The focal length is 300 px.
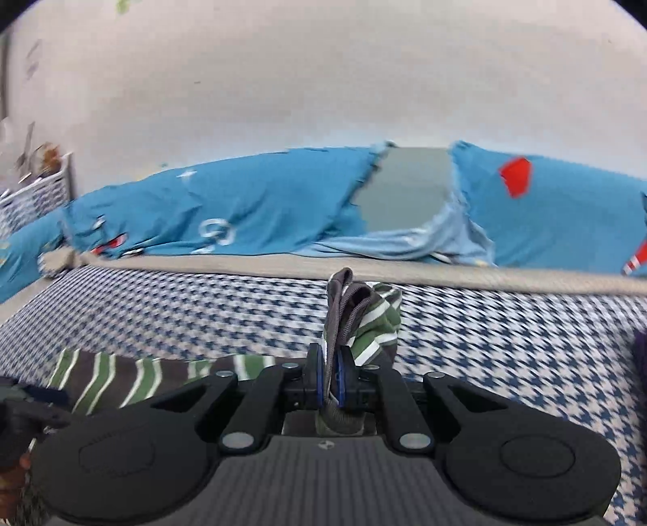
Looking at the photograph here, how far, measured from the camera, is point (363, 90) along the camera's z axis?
1.340ft

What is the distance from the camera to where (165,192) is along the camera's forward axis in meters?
0.507

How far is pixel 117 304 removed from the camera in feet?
1.408

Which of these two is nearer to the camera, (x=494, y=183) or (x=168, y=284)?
(x=494, y=183)

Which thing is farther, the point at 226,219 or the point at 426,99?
the point at 226,219

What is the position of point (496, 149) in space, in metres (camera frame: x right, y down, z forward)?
(0.261, -0.202, 0.376)

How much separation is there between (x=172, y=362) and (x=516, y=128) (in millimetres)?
565

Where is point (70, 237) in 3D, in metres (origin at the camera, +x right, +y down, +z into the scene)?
(-0.719, -0.126, 0.618)

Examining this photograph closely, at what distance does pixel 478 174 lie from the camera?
1.142 ft

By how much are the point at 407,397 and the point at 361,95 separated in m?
0.471

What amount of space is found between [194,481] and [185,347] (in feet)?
1.057

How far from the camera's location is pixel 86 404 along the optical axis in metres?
0.243

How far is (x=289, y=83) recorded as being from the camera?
43.4 centimetres

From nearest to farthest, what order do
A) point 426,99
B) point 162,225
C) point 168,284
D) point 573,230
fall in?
point 573,230
point 426,99
point 168,284
point 162,225

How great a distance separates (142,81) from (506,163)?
75.5cm

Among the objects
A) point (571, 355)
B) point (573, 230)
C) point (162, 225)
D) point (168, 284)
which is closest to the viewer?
point (571, 355)

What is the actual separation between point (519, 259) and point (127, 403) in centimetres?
51.0

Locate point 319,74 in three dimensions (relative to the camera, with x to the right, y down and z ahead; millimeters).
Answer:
(-10, -342, 414)

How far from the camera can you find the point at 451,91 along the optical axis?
1.202 feet

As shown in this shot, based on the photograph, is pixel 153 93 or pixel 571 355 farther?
pixel 153 93

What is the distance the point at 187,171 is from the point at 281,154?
197 mm

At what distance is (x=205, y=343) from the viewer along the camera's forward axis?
1.081 feet

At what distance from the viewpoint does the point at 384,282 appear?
15.26 inches
